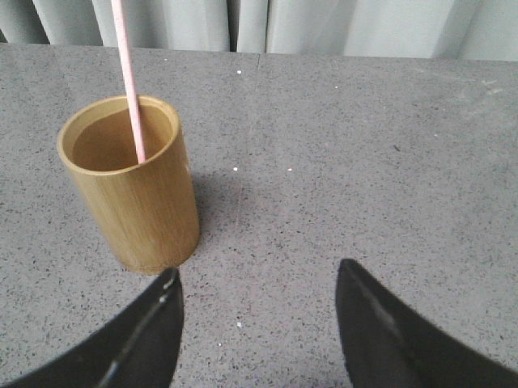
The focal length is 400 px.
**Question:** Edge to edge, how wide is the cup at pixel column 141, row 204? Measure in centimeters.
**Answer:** 7.5 centimeters.

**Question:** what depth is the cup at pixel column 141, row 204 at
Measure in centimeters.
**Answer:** 26.6 centimeters.

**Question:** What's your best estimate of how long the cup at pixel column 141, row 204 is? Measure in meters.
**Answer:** 0.145 meters.

